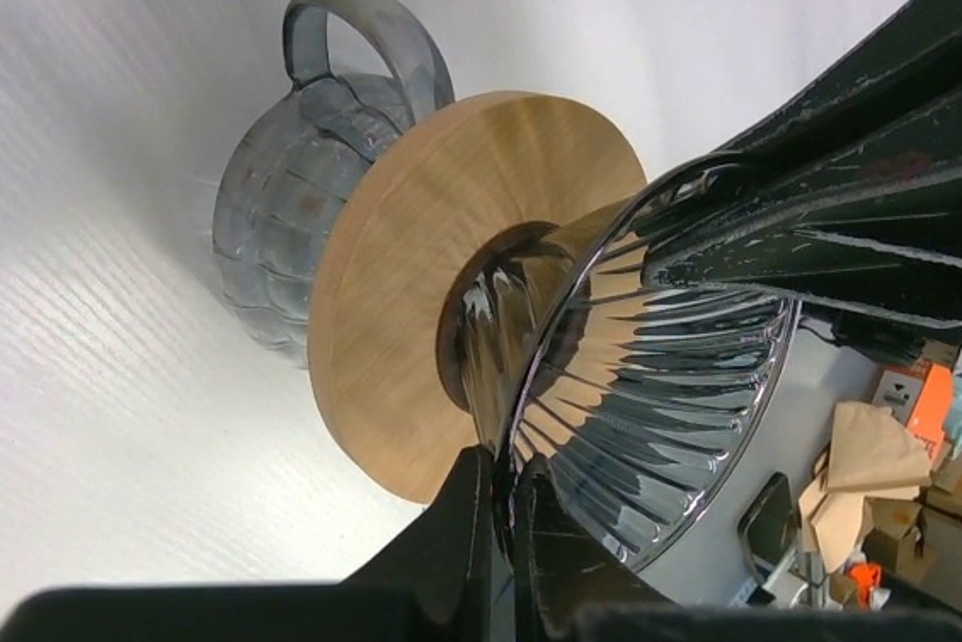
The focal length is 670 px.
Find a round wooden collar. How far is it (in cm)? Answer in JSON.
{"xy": [506, 160], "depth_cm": 15.6}
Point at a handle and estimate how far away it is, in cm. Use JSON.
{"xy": [365, 7], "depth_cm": 16.3}
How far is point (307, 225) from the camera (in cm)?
19.7
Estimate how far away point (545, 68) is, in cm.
28.6
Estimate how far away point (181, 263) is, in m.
0.215
